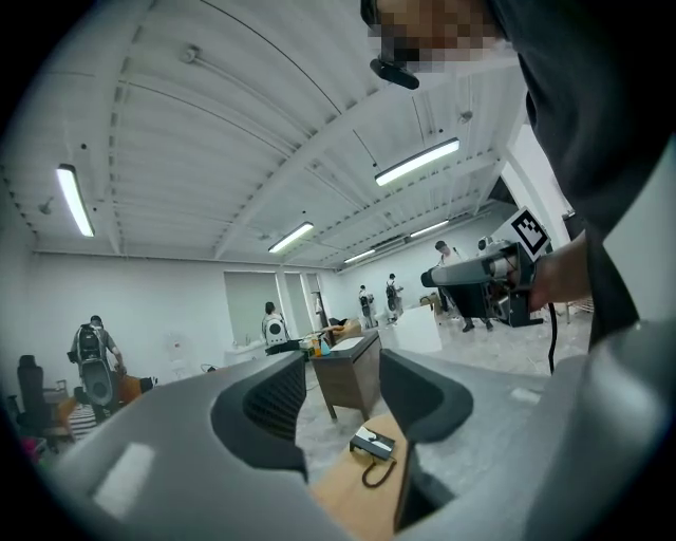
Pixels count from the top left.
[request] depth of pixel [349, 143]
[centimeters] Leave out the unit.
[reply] 150.8
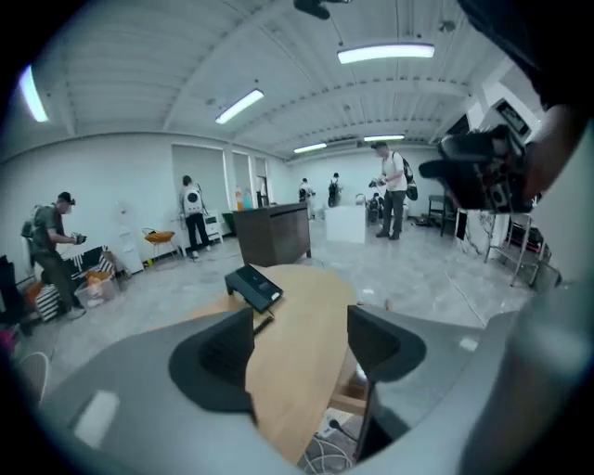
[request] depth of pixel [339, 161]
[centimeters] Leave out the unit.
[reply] 464.7
